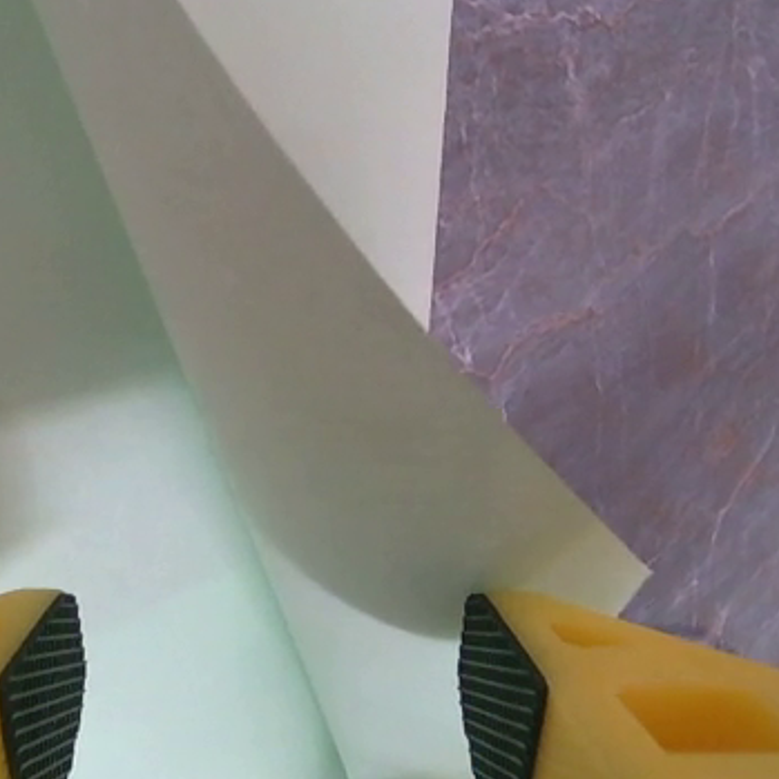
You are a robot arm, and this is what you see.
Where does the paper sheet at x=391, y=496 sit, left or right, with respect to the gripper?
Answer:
Right.
